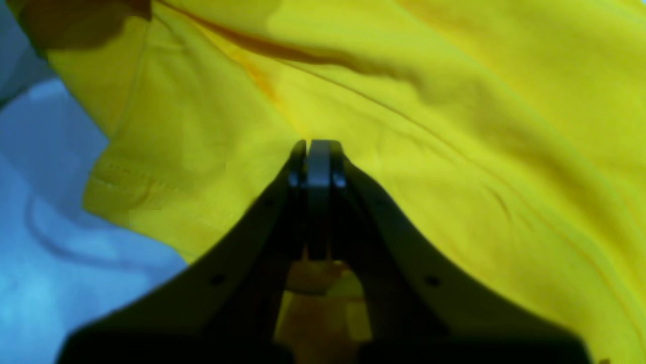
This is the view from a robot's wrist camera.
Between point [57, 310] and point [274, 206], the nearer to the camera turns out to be point [274, 206].
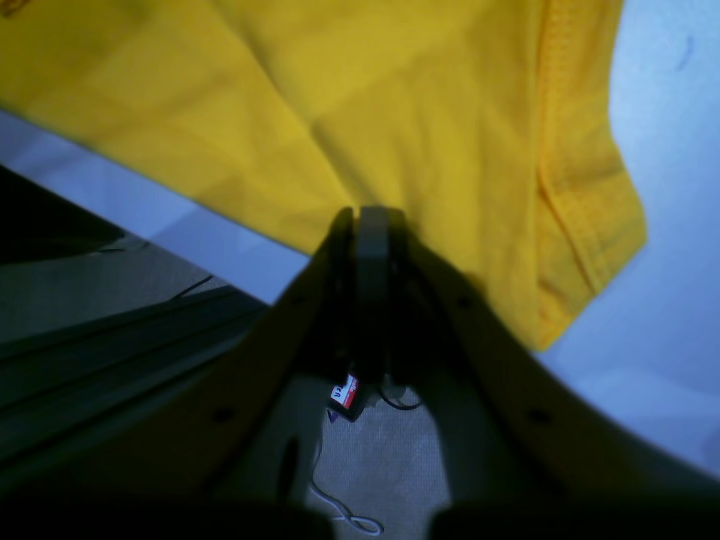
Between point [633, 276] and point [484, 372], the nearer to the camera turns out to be point [484, 372].
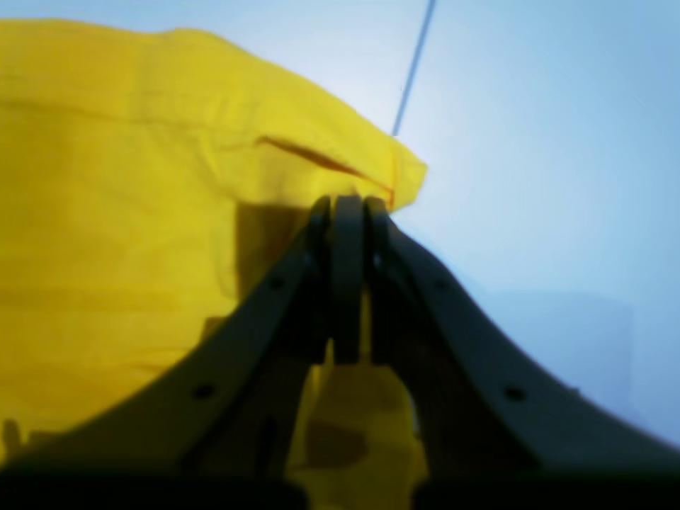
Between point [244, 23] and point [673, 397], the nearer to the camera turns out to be point [244, 23].
